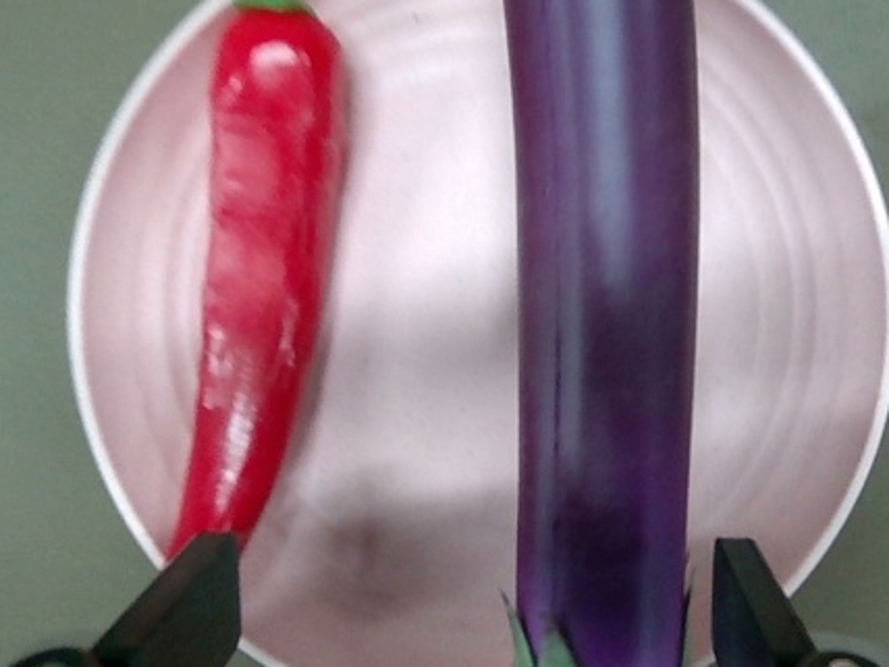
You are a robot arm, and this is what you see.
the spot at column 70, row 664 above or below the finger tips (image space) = Below.
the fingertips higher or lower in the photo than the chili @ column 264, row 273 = Lower.
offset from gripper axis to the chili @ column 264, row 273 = 53mm left; 53mm up.
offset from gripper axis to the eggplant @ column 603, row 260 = 25mm right; 60mm up.
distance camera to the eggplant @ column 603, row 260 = 160mm.
